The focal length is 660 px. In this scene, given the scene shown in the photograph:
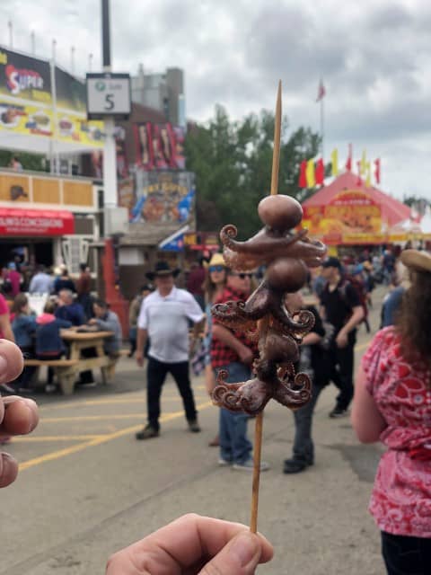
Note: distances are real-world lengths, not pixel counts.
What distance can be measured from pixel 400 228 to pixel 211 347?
20.6 metres

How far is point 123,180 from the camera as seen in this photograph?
43.7 m

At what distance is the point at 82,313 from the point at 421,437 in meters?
9.08

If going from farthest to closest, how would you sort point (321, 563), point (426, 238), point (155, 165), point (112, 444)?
point (155, 165) → point (426, 238) → point (112, 444) → point (321, 563)

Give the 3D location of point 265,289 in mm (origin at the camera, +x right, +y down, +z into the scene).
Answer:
(92, 4, 1217)

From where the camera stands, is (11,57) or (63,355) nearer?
(63,355)

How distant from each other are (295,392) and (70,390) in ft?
29.2

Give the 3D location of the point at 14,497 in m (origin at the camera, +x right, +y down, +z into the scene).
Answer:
(-1.57, 1.64, 5.12)

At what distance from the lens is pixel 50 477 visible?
5598mm

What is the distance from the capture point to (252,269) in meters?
1.31

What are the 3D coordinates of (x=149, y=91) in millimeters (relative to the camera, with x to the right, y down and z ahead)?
(-6410, -19055, 63688)

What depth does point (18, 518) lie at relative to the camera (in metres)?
4.69

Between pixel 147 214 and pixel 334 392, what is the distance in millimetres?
33410

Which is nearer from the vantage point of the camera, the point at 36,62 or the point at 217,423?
the point at 217,423

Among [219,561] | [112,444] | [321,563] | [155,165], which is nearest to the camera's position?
[219,561]

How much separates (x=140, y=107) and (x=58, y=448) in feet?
165

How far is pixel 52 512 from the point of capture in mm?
4801

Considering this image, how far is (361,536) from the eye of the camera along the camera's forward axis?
4324 mm

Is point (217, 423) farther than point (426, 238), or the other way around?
point (426, 238)

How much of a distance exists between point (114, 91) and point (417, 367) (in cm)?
1791

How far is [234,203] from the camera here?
43.9 meters

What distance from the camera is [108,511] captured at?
482 centimetres

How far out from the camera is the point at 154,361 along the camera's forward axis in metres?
6.85
